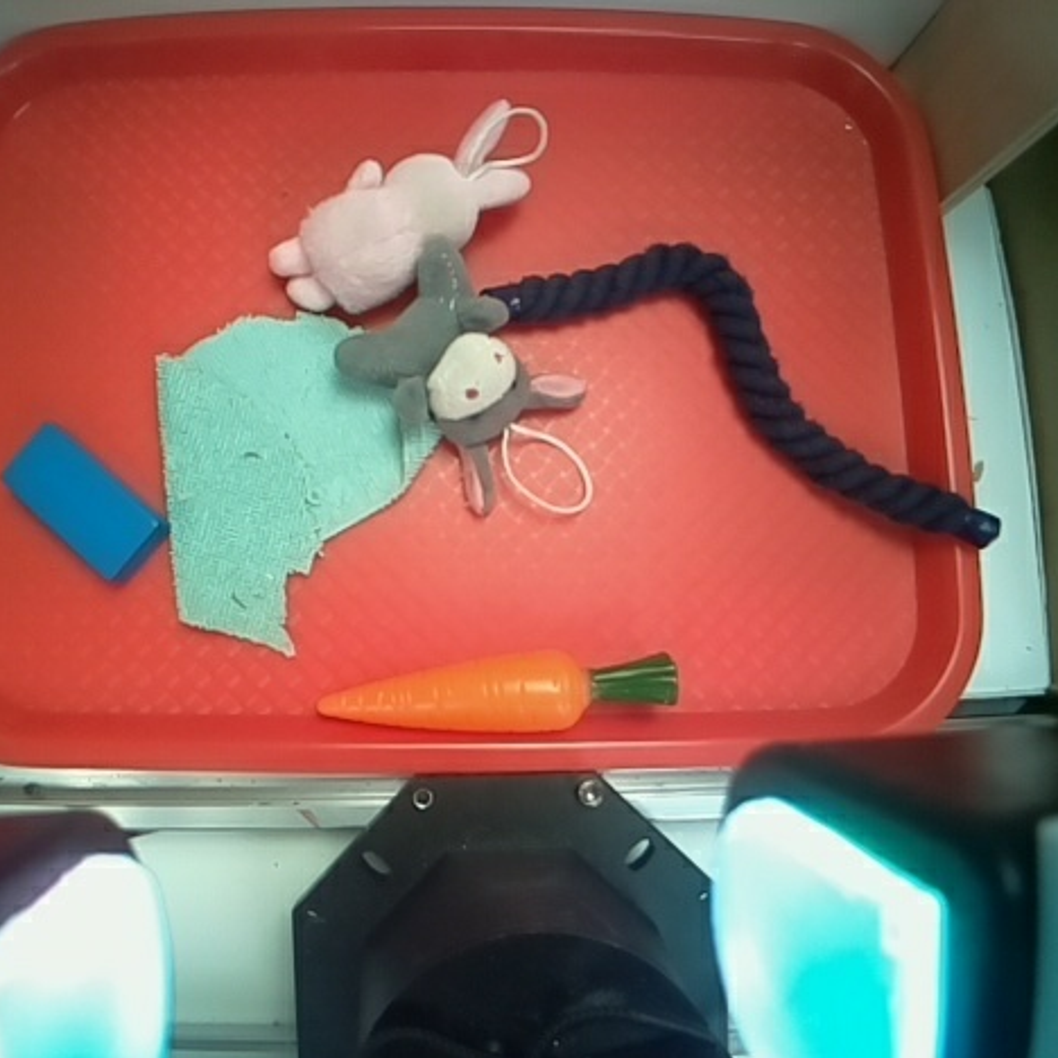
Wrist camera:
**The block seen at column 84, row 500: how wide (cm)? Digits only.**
3.0

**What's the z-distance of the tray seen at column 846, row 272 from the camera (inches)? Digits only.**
11.6

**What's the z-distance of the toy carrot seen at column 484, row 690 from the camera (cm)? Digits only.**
25.7

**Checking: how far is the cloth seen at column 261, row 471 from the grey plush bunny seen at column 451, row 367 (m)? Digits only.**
0.081

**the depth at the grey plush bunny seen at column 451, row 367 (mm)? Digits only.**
253

